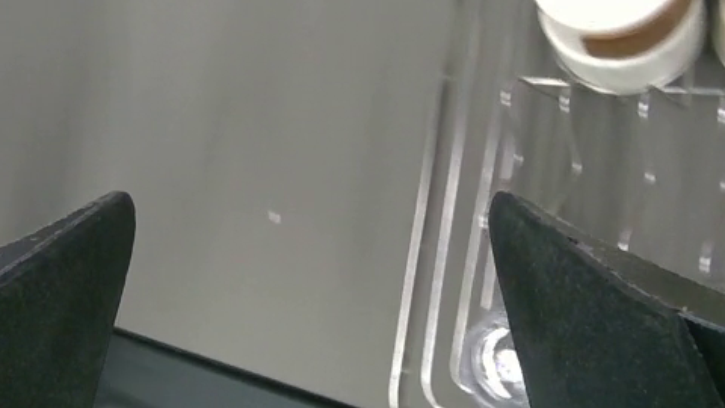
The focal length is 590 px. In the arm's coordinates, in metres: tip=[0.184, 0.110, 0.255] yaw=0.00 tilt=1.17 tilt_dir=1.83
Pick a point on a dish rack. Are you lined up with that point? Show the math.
Dish rack: pixel (686, 174)
Spot straight below the gripper: (530, 234)
Gap right in the image ≈ 0.085 m
Gap up in the image ≈ 0.031 m
Image right, in the arm's axes = (cos(yaw), sin(yaw)) = (cos(0.00), sin(0.00)) = (1.000, 0.000)
Image up, in the arm's axes = (-sin(yaw), cos(yaw)) = (0.000, 1.000)
Move = gap right × image right + gap up × image up = 0.085 × (1.000, 0.000) + 0.031 × (0.000, 1.000) = (0.085, 0.031) m
New position = tip + move = (0.184, 0.110) + (0.085, 0.031) = (0.269, 0.141) m
Distance to move = √(0.085² + 0.031²) = 0.090 m
Lined up (within 0.02 m)? 0.090 ≥ 0.02, so no
